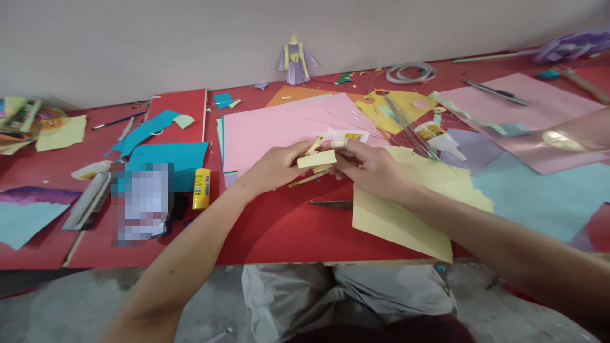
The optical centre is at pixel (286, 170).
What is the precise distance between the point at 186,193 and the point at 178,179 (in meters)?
0.046

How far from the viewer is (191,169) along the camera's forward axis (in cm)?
30.8

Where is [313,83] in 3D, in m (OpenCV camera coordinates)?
(0.072, -0.304, 0.395)

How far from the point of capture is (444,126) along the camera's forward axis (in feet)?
0.947

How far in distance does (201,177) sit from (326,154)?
0.230 metres

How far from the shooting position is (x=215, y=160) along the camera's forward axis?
1.042ft

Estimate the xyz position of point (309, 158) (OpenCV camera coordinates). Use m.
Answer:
(0.029, -0.019, 0.189)

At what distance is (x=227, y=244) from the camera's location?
0.236 metres

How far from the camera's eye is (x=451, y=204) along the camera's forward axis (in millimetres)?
172

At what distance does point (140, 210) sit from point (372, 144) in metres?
0.459

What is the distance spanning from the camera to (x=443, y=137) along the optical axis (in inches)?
9.90

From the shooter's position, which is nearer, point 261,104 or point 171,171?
point 171,171

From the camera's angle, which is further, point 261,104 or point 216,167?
point 261,104

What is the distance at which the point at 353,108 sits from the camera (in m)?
0.334

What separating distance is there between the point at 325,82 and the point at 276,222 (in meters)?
0.457

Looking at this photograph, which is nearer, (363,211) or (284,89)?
(363,211)

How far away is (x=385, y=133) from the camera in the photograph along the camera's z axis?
0.295 metres

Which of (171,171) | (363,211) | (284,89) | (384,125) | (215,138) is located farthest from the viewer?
(284,89)

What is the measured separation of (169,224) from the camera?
229 millimetres

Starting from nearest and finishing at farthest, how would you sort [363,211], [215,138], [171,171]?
[363,211] → [171,171] → [215,138]

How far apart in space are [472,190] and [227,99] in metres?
0.565

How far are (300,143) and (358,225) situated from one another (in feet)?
0.536

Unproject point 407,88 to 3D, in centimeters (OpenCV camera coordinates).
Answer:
(27.8, -24.9, 34.5)
